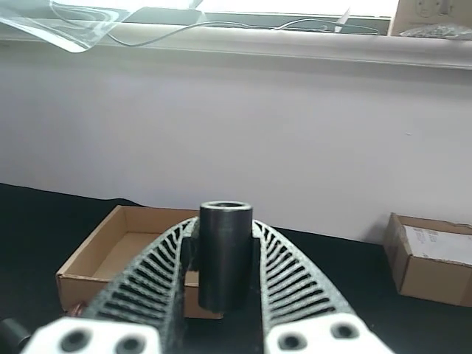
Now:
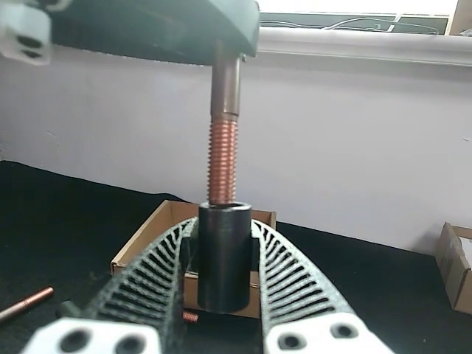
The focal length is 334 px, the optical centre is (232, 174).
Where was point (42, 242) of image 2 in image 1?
out of view
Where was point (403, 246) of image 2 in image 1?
[354, 237]
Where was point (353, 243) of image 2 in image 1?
[309, 236]
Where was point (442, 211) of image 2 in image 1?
[388, 202]
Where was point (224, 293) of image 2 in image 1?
moved
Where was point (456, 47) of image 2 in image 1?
[396, 48]
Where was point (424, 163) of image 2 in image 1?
[371, 158]
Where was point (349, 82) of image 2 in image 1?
[299, 82]
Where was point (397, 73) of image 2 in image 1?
[344, 73]
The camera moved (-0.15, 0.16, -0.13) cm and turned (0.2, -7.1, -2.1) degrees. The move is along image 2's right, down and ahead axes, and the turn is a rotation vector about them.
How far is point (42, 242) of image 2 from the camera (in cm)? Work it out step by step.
Same point in image 1: out of view, so can't triangulate
Estimated depth: about 46.1 cm
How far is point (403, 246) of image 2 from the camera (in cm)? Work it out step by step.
Same point in image 1: (354, 237)
Lens distortion: small
With the camera's turn undone = (354, 237) rotated by (-0.2, 7.1, 2.1) degrees = (401, 247)
Disparity in x = 401 - 403 = -2 px, too small to triangulate
Estimated depth: about 45.9 cm
